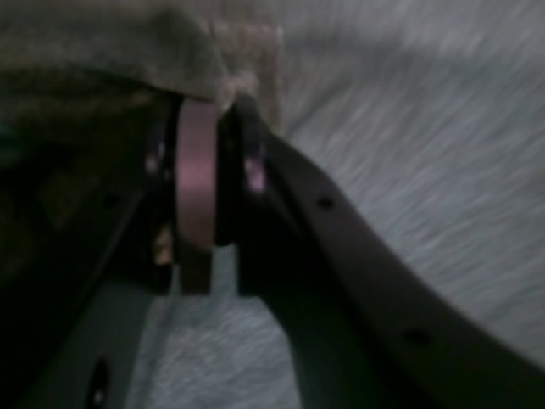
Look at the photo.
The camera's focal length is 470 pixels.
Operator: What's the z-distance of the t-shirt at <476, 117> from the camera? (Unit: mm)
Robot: 189 millimetres
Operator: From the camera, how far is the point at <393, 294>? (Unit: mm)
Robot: 65 millimetres
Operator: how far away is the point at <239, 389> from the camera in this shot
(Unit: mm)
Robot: 202 millimetres
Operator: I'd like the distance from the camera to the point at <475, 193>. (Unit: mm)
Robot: 200 millimetres
